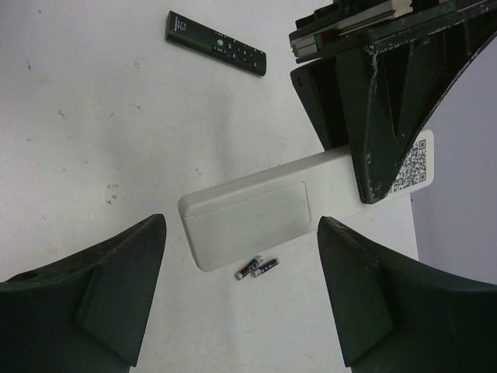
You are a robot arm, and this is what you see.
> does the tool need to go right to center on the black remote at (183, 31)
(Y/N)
N
